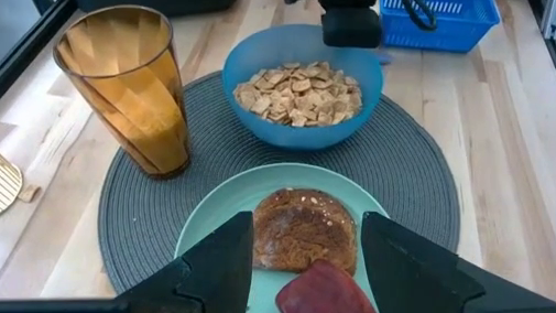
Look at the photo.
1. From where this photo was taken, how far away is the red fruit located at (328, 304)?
Somewhere near 25.7 cm.
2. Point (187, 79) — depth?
Close to 47.6 cm.
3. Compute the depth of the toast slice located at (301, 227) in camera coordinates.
The depth is 32.3 cm.
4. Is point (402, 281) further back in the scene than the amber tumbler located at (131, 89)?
no
